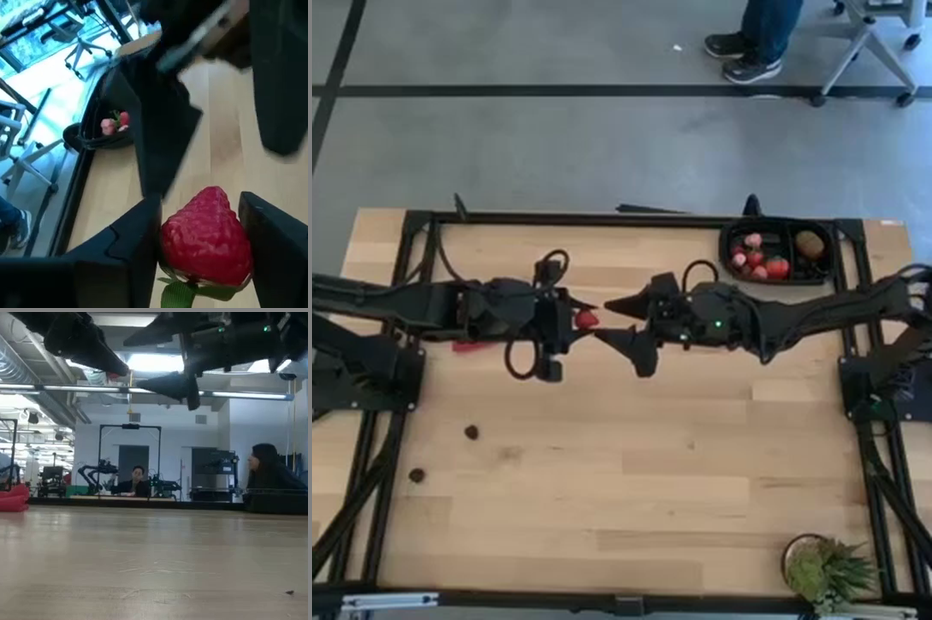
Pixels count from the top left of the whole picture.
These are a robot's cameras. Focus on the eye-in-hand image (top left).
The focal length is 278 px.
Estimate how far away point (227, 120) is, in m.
0.43
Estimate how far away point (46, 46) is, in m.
3.06
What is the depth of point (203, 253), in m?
0.08
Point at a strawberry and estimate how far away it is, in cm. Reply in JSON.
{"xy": [206, 238], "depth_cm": 7.9}
